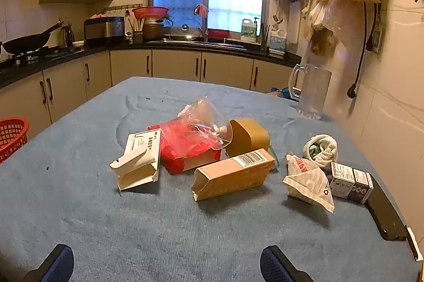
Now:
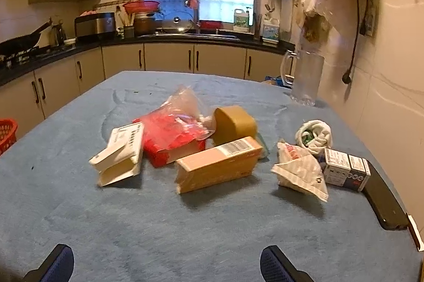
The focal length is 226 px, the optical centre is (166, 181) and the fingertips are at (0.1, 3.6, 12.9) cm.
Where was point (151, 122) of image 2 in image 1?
[169, 130]
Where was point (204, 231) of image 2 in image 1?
[221, 237]
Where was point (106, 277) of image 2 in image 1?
[128, 279]
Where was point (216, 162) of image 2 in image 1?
[233, 172]
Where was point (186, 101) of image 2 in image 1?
[203, 112]
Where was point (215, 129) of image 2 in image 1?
[231, 140]
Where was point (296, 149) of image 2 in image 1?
[305, 162]
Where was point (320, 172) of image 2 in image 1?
[327, 185]
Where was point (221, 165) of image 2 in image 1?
[237, 175]
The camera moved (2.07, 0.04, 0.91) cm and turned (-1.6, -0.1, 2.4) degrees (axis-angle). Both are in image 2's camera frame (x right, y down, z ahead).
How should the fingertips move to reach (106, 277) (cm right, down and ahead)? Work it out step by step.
Same point in image 1: (128, 279)
Lens distortion: too large to triangulate
Depth ≈ 16.4 cm
Right of the camera ≈ -4.8 cm
Down from the camera ≈ 7.7 cm
From the fingertips = (right, down, depth) - fingertips = (-4.8, 7.7, 16.4) - (0.1, 3.6, 12.9) = (-4.9, 4.1, 3.5) cm
Would closing now pinch that exact spot? no
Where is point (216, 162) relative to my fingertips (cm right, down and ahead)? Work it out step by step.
Same point in image 1: (233, 172)
Lens distortion: too large to triangulate
Depth ≈ 21.9 cm
Right of the camera = (x - centre x) * depth / focal length = (216 - 166) * 21.9 / 226 = 4.8 cm
Down from the camera = (y - centre y) * depth / focal length = (162 - 181) * 21.9 / 226 = -1.8 cm
From the fingertips = (right, down, depth) - fingertips = (4.8, -1.8, 21.9) - (0.1, 3.6, 12.9) = (4.7, -5.4, 9.0) cm
Would closing now pinch that exact spot? no
